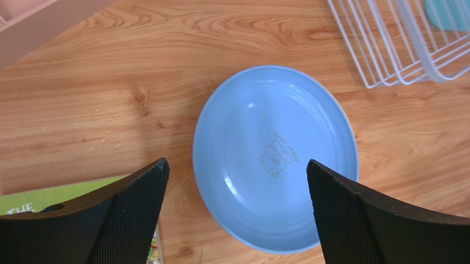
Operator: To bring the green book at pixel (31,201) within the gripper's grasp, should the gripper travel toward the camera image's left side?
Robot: yes
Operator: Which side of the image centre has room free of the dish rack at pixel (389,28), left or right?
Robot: left
